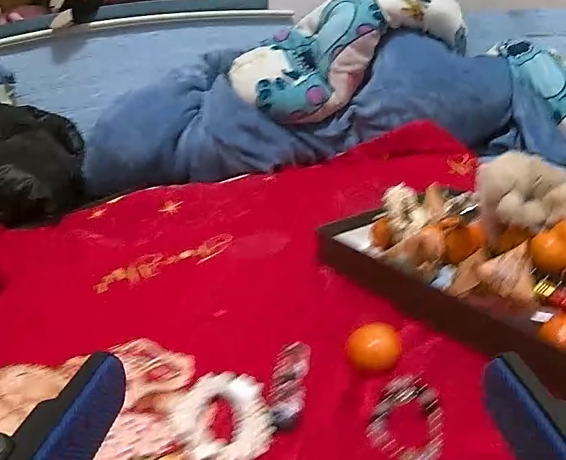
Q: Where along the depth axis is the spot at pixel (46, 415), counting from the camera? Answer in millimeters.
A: approx. 73 mm
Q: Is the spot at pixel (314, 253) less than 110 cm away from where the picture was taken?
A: yes
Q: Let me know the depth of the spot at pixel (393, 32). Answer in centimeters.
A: approx. 81.2 cm
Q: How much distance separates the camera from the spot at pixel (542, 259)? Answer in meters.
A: approx. 0.299 m
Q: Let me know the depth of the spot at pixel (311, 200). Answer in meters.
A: approx. 0.637 m
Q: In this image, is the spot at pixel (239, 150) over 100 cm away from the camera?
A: no
